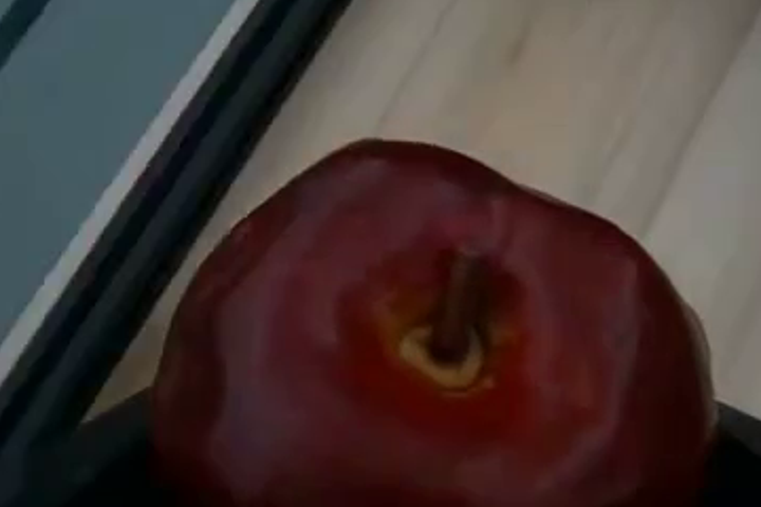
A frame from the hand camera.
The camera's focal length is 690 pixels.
What translation of the gripper, in its own frame, lands the fingertips on the red apple in cm? Leave out the unit. Count right and down and forward as positive.
=> [-0.4, -2.2, -3.6]
